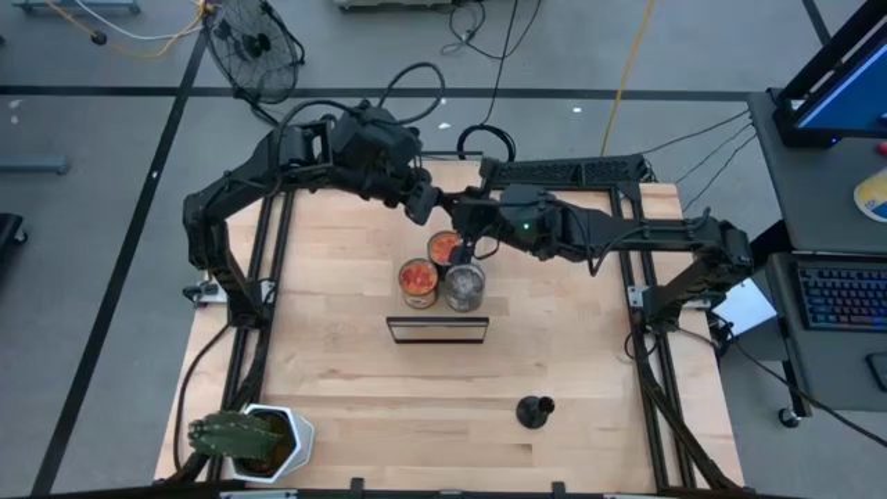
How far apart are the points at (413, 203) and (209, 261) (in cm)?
33.7
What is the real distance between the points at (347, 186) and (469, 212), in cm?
17.4
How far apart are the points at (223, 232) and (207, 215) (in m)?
0.106
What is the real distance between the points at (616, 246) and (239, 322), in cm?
76.4
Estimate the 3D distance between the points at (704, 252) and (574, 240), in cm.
19.3
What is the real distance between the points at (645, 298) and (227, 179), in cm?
81.6
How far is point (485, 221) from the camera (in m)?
0.655
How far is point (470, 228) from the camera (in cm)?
63.8
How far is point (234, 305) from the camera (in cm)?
88.9
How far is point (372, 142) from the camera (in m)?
0.537
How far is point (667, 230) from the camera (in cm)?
63.9
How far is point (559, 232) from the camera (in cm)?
62.8
